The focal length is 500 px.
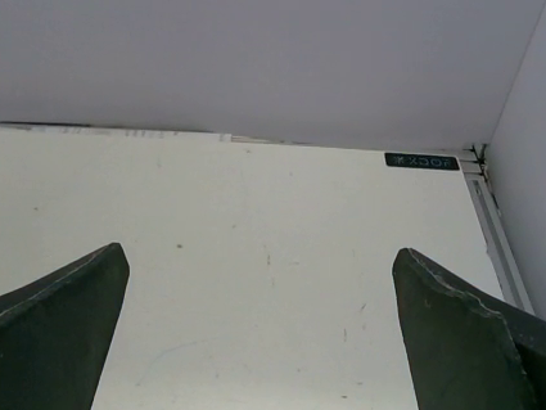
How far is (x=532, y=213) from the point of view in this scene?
639 mm

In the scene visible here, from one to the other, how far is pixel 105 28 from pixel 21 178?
9.52 inches

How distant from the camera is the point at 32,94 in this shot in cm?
79.5

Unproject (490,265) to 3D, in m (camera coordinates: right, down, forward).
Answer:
(0.265, 0.074, 0.610)

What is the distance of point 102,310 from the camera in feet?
0.435

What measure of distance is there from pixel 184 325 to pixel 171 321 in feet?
0.049

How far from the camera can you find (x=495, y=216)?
26.85 inches

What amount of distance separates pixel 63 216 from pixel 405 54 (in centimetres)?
51.5

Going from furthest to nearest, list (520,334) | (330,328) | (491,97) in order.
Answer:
1. (491,97)
2. (330,328)
3. (520,334)

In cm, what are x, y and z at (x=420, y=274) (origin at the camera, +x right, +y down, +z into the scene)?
(3.7, 1.7, 12.5)

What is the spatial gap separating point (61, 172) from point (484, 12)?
2.043 feet

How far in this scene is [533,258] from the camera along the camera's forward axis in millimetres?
627

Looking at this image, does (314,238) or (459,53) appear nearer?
(314,238)

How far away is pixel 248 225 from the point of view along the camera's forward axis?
651 millimetres

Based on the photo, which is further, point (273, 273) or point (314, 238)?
point (314, 238)

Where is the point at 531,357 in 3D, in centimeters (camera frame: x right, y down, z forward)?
(3.8, 2.2, 7.2)

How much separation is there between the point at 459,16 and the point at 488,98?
0.473ft

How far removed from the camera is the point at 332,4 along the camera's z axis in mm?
663

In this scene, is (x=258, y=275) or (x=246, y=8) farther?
(x=246, y=8)

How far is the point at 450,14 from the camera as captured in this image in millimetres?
662

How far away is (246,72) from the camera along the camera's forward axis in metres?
0.743

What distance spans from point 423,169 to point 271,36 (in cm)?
29.1

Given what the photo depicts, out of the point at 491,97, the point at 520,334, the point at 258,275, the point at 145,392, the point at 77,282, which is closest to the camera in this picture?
the point at 520,334
